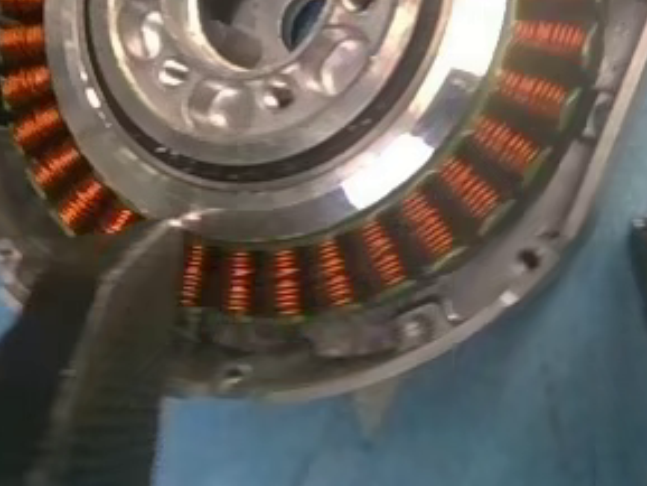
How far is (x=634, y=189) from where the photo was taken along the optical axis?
0.372ft

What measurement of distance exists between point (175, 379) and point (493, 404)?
4.2 centimetres

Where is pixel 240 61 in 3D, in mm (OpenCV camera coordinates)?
(-11, -23, 109)

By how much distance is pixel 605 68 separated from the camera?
9.4cm

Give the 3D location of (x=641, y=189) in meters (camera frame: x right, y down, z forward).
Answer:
(0.040, -0.007, 0.113)

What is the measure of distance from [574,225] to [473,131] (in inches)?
0.58

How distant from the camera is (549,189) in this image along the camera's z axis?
0.314ft

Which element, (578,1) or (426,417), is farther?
(426,417)

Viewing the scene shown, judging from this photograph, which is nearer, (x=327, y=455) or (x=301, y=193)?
(x=301, y=193)

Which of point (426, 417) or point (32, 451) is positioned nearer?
point (32, 451)

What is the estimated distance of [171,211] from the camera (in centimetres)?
10.7

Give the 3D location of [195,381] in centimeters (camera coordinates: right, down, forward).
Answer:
(-1.5, 1.6, 10.5)

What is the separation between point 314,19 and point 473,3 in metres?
0.025

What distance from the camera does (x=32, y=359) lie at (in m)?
0.073

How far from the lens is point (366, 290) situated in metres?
0.099

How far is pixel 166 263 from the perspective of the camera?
97mm

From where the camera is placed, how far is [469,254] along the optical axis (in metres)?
0.097

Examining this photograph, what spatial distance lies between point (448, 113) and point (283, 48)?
0.025 meters

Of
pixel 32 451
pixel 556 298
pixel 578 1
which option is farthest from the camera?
pixel 556 298

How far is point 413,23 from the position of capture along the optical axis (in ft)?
0.322

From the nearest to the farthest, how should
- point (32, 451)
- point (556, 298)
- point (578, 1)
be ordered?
point (32, 451) < point (578, 1) < point (556, 298)

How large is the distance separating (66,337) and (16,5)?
0.202 ft

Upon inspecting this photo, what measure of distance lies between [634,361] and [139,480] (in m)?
0.062
